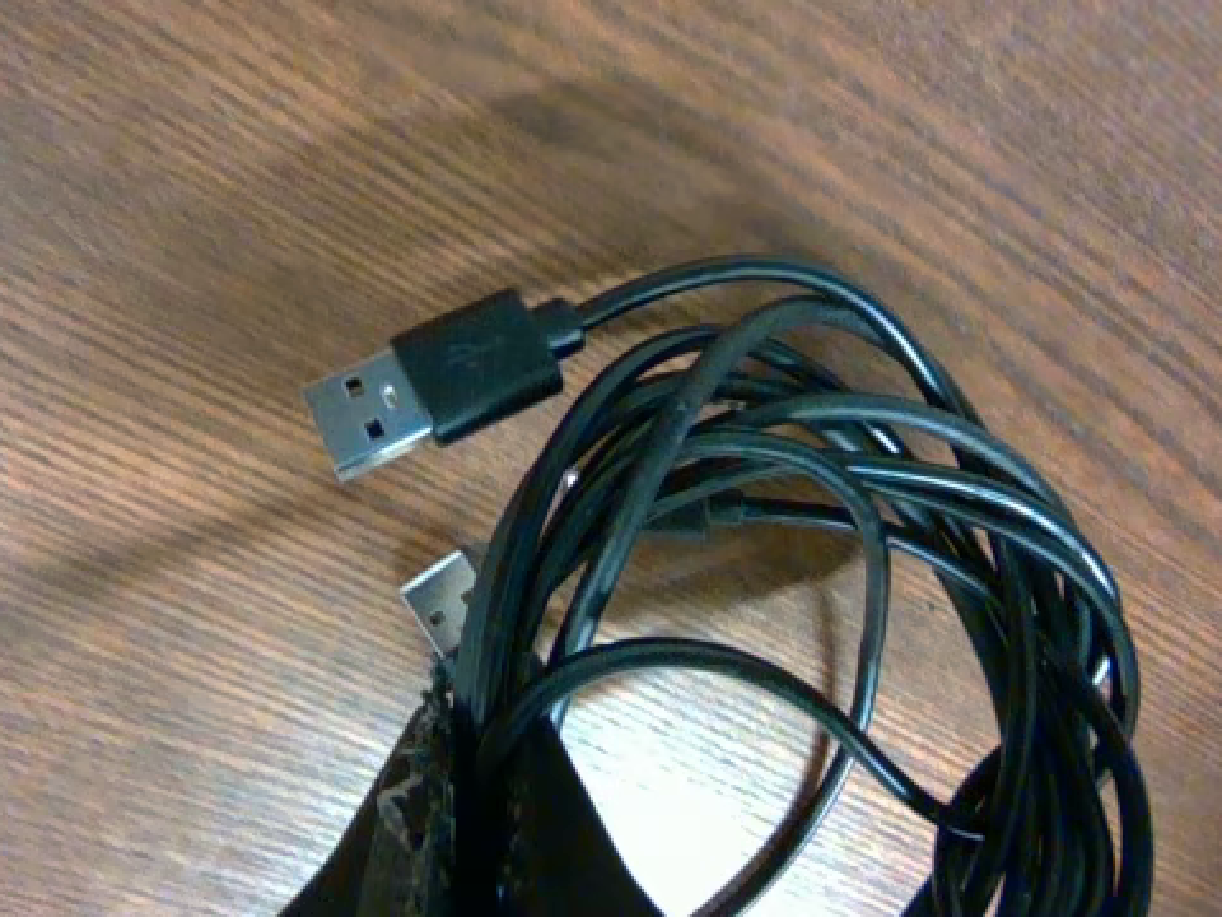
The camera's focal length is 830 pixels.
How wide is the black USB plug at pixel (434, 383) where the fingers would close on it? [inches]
Approximately 0.7 in
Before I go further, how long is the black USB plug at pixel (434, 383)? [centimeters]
Approximately 4.0 cm
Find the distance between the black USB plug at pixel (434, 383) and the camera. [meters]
Approximately 0.116 m
